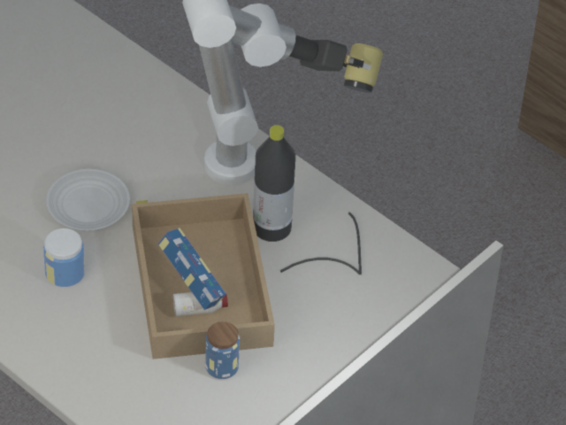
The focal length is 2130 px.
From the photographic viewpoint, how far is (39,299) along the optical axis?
462.7 cm

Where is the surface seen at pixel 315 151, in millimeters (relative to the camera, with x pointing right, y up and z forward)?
(93, 175, 6157)

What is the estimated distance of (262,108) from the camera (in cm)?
626.8

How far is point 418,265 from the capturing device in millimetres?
4733

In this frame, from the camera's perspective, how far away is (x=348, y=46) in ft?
21.19

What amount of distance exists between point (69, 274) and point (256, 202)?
17.36 inches

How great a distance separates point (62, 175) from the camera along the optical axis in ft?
15.99

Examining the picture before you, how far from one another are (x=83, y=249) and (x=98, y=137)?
42.6 centimetres

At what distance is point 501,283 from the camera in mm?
5848

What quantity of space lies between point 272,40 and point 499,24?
2.07 meters

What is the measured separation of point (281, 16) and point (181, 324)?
2.13m

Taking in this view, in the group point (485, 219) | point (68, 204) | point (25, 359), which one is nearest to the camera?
point (25, 359)

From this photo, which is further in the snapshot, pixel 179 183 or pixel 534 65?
pixel 534 65

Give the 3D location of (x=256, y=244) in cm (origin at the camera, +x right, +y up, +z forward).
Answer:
(-5.7, -7.0, 465.6)

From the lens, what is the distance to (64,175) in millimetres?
4846

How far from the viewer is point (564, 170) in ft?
20.16

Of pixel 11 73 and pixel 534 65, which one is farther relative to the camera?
pixel 534 65
